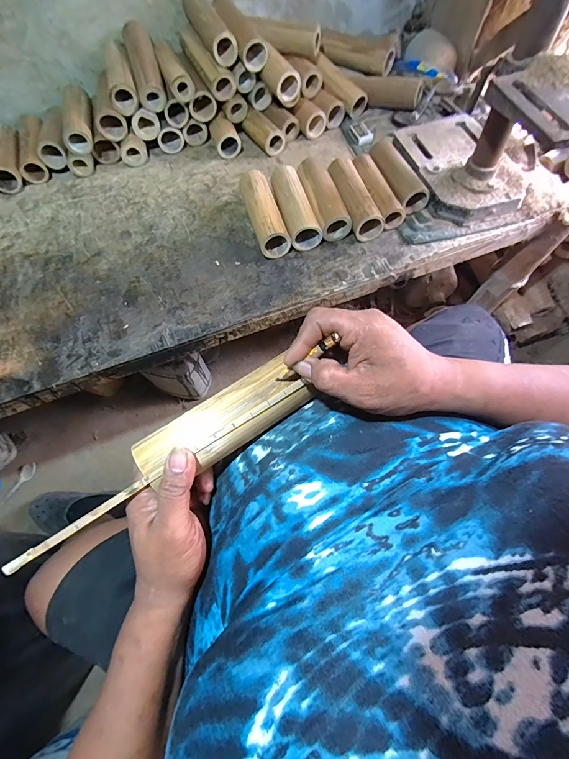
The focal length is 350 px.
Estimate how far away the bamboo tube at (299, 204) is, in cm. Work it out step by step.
Edge pixels: (282, 166), (310, 249)
Actual span ≈ 17.2 cm
Span in the image = √((310 - 282)² + (249 - 166)²) = 88 px
Depth = focal length × actual span / span in the image = 350 × 17.2 / 88 = 68.4 cm
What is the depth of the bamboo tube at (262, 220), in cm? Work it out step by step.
Edge pixels: (248, 170), (281, 257)
Actual span ≈ 17.7 cm
Span in the image = √((281 - 248)² + (257 - 170)²) = 93 px
Depth = focal length × actual span / span in the image = 350 × 17.7 / 93 = 66.6 cm
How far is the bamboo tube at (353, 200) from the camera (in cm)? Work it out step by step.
Edge pixels: (341, 158), (373, 239)
Actual span ≈ 16.8 cm
Span in the image = √((373 - 341)² + (239 - 158)²) = 87 px
Depth = focal length × actual span / span in the image = 350 × 16.8 / 87 = 67.6 cm
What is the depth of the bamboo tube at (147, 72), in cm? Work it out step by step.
Edge pixels: (131, 20), (156, 113)
Actual span ≈ 19.6 cm
Span in the image = √((156 - 131)² + (113 - 20)²) = 96 px
Depth = focal length × actual span / span in the image = 350 × 19.6 / 96 = 71.5 cm
